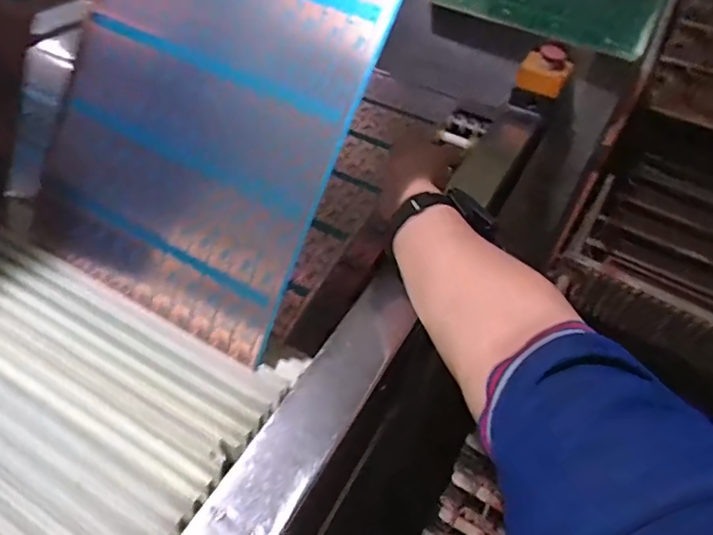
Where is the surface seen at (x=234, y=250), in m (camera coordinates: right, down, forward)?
(-0.111, -0.015, 0.467)

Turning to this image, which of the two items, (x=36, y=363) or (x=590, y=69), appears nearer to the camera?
(x=36, y=363)

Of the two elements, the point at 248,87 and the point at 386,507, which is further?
the point at 386,507

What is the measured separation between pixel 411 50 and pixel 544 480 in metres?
0.836

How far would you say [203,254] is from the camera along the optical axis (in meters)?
0.478

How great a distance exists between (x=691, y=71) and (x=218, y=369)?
0.915 meters

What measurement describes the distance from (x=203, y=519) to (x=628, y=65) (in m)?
0.833

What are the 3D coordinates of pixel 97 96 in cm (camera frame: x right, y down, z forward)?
(-24.5, -16.1, 48.8)

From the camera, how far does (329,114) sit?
0.418 meters

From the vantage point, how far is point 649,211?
3.332 feet

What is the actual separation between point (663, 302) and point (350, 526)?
31.06 inches

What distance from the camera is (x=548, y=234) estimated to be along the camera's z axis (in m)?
1.035

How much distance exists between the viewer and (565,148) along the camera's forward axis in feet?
3.048

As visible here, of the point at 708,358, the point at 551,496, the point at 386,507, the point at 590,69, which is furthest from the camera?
the point at 386,507

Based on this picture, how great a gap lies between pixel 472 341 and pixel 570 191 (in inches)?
27.85

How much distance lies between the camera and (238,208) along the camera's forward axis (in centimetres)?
46.3

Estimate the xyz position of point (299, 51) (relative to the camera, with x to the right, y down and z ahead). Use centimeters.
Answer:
(-4.8, -17.9, 42.9)

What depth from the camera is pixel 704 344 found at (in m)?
0.679

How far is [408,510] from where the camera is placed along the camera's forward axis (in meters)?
1.134

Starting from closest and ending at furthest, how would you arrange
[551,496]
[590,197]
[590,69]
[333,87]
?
[551,496]
[333,87]
[590,69]
[590,197]

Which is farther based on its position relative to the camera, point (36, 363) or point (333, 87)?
point (36, 363)

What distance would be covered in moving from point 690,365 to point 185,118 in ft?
2.331

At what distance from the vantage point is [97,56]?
48.1cm
